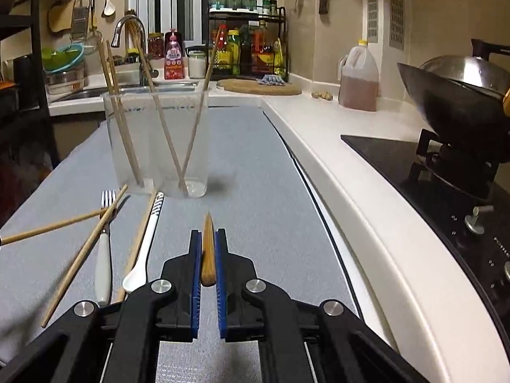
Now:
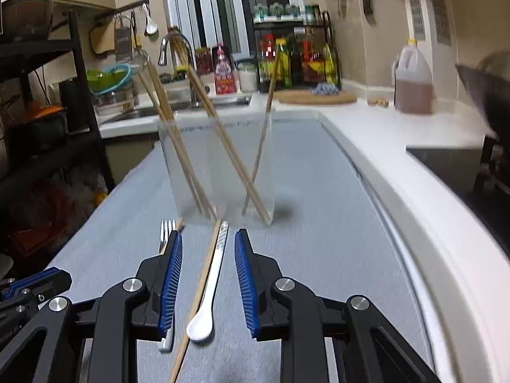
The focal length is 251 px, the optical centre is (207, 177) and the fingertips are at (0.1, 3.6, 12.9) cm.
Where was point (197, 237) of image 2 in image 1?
[134, 203]
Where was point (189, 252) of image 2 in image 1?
[125, 216]
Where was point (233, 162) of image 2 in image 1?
[166, 137]
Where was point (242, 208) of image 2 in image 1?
[177, 180]
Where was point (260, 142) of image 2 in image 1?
[196, 120]
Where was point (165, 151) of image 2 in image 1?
[109, 128]
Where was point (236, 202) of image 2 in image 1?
[173, 175]
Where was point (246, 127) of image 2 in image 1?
[189, 110]
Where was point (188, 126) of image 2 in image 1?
[134, 107]
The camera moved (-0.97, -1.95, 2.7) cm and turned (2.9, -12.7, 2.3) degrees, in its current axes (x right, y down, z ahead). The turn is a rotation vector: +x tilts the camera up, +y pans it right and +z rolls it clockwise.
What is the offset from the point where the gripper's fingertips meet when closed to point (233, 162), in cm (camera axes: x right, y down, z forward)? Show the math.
In image 1: (166, 137)
Lens distortion: too large to triangulate
Depth ≈ 30.7 cm
Right of the camera = (x - centre x) · depth / focal length = (233 - 207) · 30.7 / 251 = 3.2 cm
Down from the camera = (y - centre y) · depth / focal length = (162 - 177) · 30.7 / 251 = -1.8 cm
Offset = (right, down, depth) - fingertips = (3.2, -1.8, 30.7) - (0.1, 3.6, 12.9) = (3.1, -5.4, 17.8) cm
Would closing now pinch that exact spot? no
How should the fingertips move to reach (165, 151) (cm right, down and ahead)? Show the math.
In image 1: (109, 128)
Lens distortion: small
Corrected for the turn = (109, 128) rotated by (-2.9, 12.7, -2.3) degrees = (168, 146)
Parallax in y = 146 - 151 = -5 px, too small to triangulate
Depth ≈ 33.0 cm
Right of the camera = (x - centre x) · depth / focal length = (165 - 207) · 33.0 / 251 = -5.5 cm
Down from the camera = (y - centre y) · depth / focal length = (151 - 177) · 33.0 / 251 = -3.4 cm
Offset = (right, down, depth) - fingertips = (-5.5, -3.4, 33.0) - (0.1, 3.6, 12.9) = (-5.6, -7.0, 20.1) cm
Would closing now pinch that exact spot? no
